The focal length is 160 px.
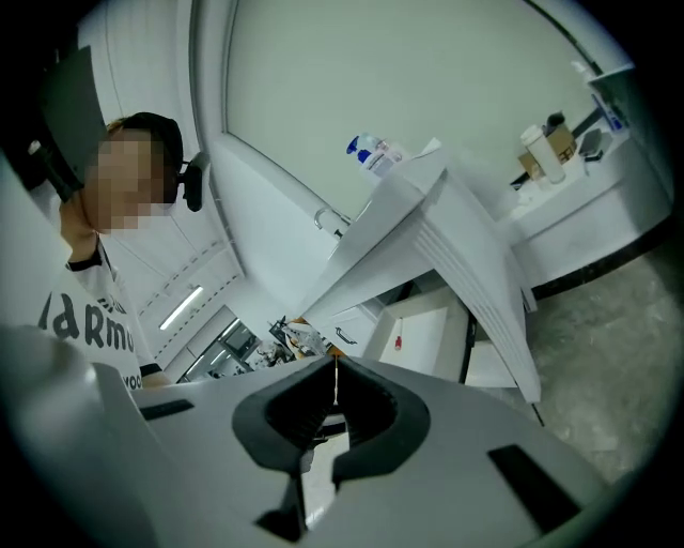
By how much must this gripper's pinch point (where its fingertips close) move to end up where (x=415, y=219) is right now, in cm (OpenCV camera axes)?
(10.1, -12.2, 8.8)

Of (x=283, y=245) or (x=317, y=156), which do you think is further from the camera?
(x=283, y=245)

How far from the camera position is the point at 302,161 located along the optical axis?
87.4cm

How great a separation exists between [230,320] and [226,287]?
78.2cm

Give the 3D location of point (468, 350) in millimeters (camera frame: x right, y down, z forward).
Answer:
(210, 130, 215)

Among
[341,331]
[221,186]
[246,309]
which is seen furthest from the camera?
[246,309]

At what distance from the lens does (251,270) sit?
9.151 ft

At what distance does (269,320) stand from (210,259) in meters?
1.78

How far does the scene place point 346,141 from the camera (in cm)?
66.5

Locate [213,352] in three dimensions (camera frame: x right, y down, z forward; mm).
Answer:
(-2975, 1822, 2880)

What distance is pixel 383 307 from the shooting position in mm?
480

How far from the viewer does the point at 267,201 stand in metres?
1.10

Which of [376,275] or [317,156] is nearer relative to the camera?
[376,275]

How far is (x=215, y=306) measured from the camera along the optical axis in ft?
10.18

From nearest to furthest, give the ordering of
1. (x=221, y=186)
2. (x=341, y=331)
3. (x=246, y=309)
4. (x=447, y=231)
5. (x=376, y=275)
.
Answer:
(x=447, y=231)
(x=376, y=275)
(x=341, y=331)
(x=221, y=186)
(x=246, y=309)

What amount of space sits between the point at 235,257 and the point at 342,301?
2974 mm

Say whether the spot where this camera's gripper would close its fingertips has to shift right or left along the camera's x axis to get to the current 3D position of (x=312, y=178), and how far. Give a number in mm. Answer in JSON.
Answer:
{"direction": "left", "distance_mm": 188}

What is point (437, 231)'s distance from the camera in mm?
189

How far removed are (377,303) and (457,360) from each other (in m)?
0.29

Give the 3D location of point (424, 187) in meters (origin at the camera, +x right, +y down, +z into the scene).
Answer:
(0.084, -0.088, 0.145)

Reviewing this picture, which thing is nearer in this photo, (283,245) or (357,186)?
(357,186)

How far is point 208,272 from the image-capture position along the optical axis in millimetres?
2472

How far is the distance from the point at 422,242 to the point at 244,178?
1.42 m

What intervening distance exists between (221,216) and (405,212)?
99.20 inches

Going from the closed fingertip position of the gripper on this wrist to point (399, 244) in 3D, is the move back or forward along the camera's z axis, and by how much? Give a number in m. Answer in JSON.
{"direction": "forward", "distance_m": 0.130}

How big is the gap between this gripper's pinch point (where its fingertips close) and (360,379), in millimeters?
32

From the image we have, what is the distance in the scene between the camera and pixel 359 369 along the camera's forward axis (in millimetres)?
84
